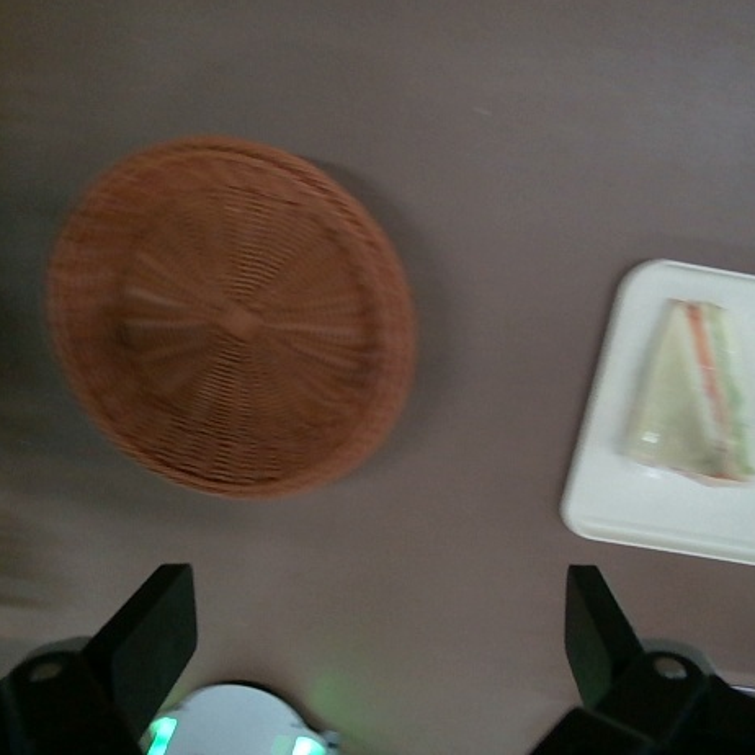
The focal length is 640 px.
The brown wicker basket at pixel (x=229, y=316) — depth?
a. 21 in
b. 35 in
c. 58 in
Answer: a
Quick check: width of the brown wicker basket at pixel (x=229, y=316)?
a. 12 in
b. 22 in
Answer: a
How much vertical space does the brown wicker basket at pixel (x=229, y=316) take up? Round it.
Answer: 2 in.
